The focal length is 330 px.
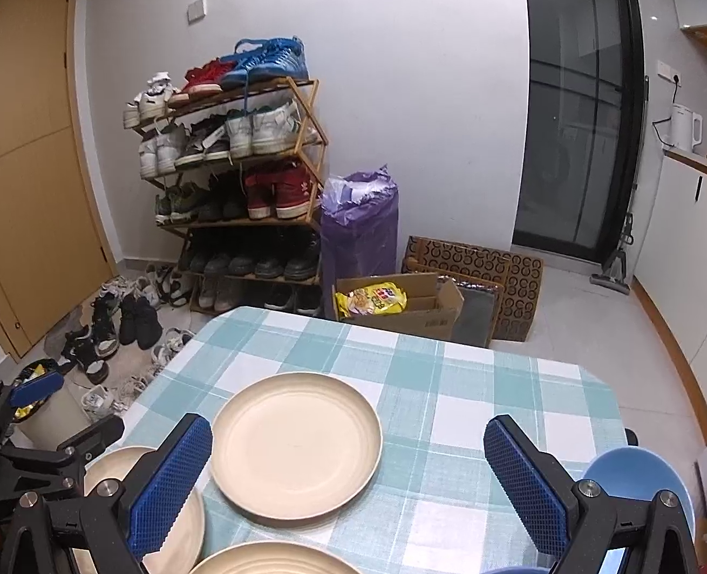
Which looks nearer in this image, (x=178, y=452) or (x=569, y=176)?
(x=178, y=452)

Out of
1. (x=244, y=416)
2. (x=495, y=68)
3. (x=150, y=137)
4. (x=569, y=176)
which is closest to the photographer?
(x=244, y=416)

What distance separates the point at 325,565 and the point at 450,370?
0.31m

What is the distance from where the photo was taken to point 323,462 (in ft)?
1.07

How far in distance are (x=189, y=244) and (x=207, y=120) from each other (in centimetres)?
56.6

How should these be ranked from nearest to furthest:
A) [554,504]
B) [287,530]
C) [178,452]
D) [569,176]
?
[554,504] → [178,452] → [287,530] → [569,176]

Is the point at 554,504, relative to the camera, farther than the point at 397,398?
No

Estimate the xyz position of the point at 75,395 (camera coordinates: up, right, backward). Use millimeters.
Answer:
(-384, -1090, -901)

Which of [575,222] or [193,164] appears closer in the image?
[193,164]

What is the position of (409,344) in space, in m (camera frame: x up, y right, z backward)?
(-0.086, 0.085, -0.491)

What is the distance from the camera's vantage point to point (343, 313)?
86.1 cm

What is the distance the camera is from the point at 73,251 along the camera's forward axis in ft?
4.62

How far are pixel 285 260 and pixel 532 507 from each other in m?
1.12

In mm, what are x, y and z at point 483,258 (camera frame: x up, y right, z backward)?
(106, 444, -1071)

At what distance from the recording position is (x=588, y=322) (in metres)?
1.23

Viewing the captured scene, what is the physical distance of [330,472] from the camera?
1.035ft

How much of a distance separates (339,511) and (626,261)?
198.5 cm

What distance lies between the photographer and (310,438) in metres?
0.35

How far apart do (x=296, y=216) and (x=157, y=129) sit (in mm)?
666

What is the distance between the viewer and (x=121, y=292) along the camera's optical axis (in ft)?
4.70

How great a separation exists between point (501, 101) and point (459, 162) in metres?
0.26

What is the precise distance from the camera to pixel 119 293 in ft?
4.66

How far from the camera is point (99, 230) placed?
1.57m
